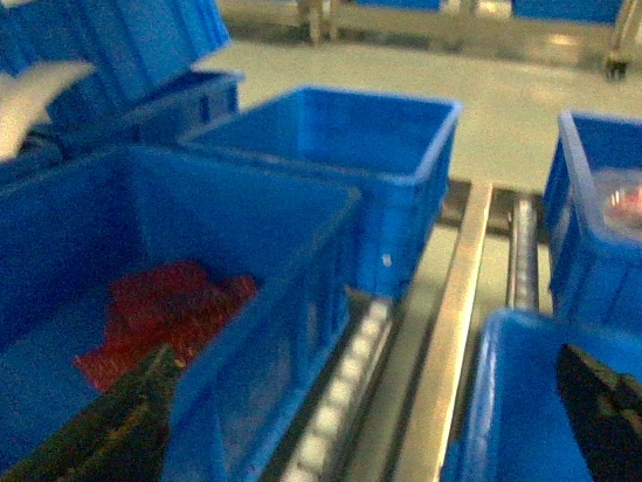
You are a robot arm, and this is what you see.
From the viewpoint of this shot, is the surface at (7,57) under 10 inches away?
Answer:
no
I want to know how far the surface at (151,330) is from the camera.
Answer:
about 18.9 inches
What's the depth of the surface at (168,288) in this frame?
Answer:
about 21.5 inches
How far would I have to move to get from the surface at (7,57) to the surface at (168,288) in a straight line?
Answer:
about 15.3 inches
